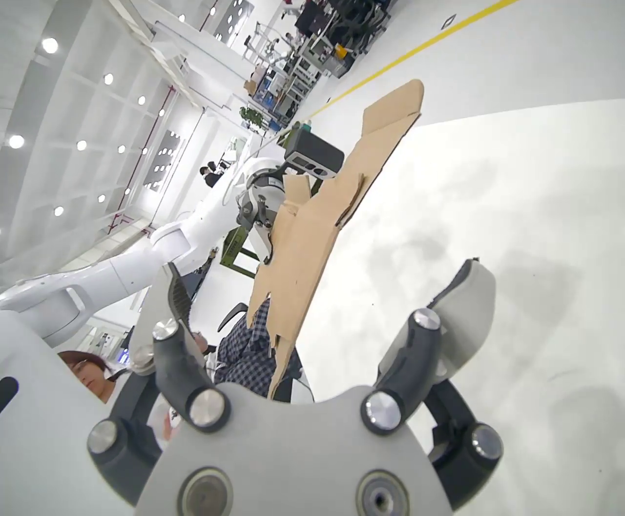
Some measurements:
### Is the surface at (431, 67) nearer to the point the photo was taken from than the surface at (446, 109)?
No

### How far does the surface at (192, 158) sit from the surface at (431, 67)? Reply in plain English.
Best guess: 6.07 meters.

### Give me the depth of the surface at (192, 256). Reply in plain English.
0.51 meters, roughly.

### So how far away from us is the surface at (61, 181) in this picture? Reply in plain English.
It's 3.96 meters away.

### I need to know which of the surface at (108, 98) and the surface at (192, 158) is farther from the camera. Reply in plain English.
The surface at (192, 158) is more distant.

